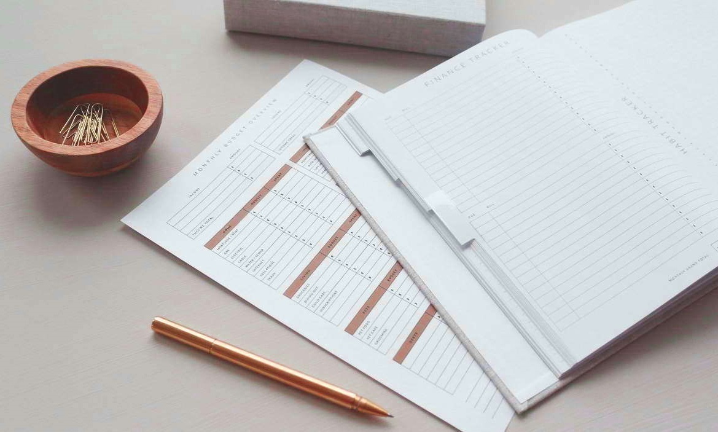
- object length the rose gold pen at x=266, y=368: 136 mm.
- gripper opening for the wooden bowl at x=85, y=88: 88 mm.
